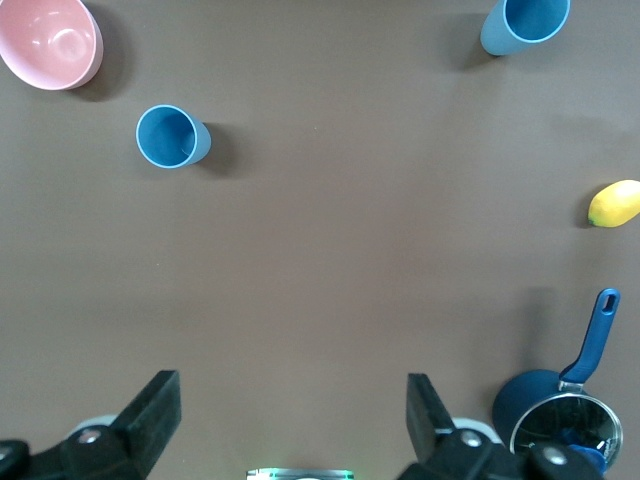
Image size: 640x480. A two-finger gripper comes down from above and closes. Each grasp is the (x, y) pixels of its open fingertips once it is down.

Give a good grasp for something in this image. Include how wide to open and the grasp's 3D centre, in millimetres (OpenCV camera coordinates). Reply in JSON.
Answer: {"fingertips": [[170, 172], [174, 103]], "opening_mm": 90, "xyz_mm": [-200, -138, 514]}

